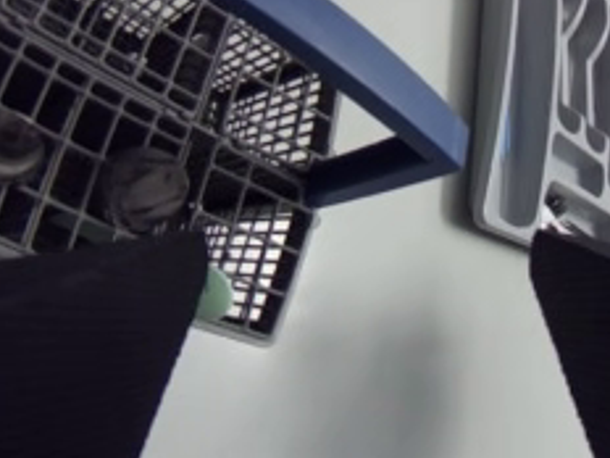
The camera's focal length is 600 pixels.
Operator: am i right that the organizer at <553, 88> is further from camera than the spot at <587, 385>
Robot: Yes
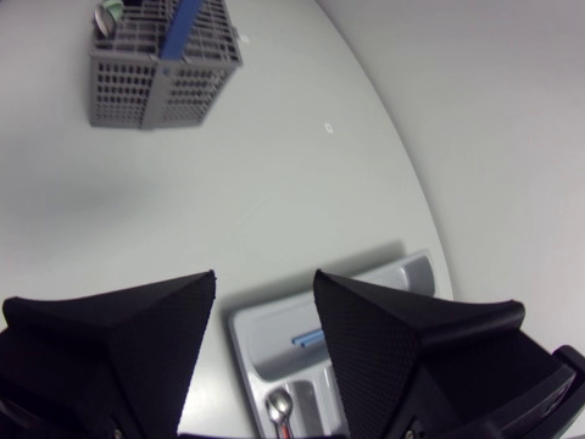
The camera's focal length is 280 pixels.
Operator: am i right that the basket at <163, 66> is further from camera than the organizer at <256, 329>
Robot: No
